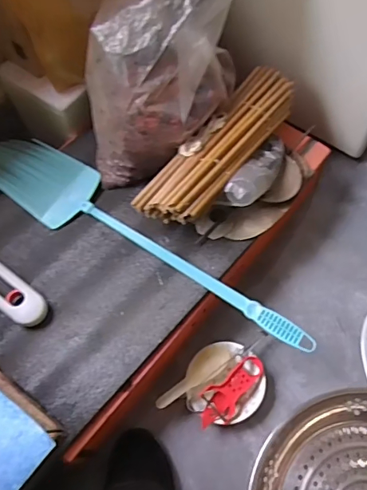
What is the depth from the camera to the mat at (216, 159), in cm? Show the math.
Opposite edges: (287, 79), (157, 218)
True size across the line of sight ~ 28.7 cm
Apparent size = sqrt((287 - 157)**2 + (218 - 79)**2) = 190 px
Focal length ~ 460 px
Depth = focal length * true size / apparent size = 460 * 28.7 / 190 = 69.5 cm
